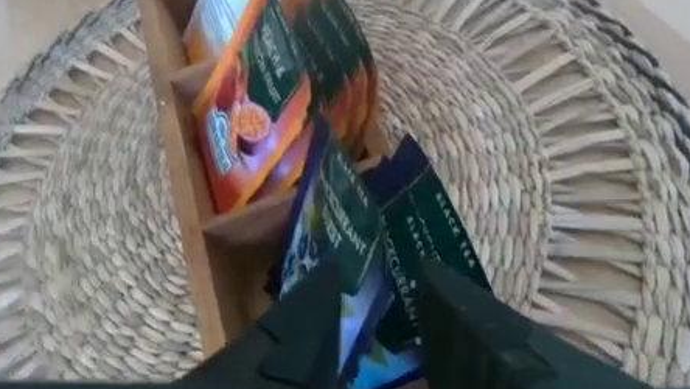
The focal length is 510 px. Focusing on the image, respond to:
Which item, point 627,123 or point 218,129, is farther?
point 627,123

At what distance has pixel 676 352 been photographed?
0.619 feet

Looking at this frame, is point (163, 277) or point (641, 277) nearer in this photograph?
point (641, 277)

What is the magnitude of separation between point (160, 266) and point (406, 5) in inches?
7.84

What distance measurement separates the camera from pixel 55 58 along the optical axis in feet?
1.07

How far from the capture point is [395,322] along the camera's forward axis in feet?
0.46

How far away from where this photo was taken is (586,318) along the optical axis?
199 mm

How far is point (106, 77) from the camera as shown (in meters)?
0.31

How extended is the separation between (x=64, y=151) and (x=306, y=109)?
183 mm

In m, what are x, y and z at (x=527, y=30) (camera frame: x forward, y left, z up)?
(0.276, -0.097, 0.088)

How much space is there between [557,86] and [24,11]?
359 millimetres

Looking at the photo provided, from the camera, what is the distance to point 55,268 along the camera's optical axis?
24.5cm

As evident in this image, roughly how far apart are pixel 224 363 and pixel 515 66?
9.57 inches

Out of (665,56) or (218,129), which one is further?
(665,56)

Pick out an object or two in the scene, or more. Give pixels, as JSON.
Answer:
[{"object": "dark tea sachet", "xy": [355, 251]}]

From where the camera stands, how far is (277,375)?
0.198 feet

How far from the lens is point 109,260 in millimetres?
242

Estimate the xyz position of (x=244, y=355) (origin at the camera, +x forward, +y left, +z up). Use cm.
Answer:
(6.5, 1.3, -2.1)
